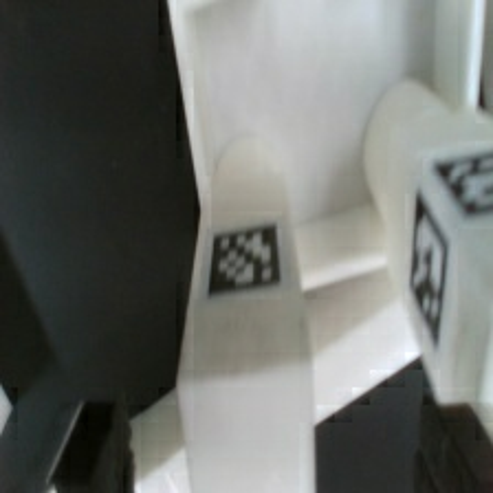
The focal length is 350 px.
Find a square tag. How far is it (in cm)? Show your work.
Position in the image: (245, 258)
Endpoints: (212, 264), (278, 255)
Size in the image = √((278 - 212)² + (264 - 255)²) = 67 px
Physical size ≈ 1.9 cm
Depth = focal length × physical size / size in the image = 350 × 1.9 / 67 = 9.9 cm
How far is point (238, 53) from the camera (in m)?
0.15
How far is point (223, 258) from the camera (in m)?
0.10
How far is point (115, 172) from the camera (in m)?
0.16
